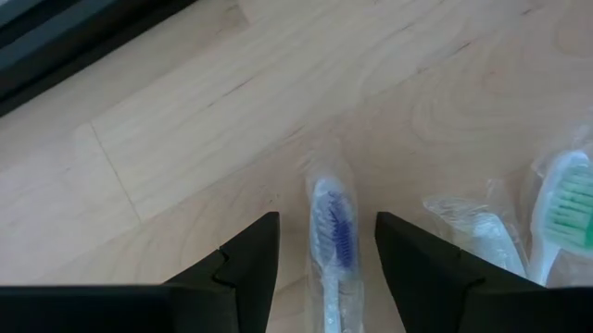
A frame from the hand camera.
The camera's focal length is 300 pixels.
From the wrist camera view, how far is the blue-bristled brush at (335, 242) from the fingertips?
0.3 inches.

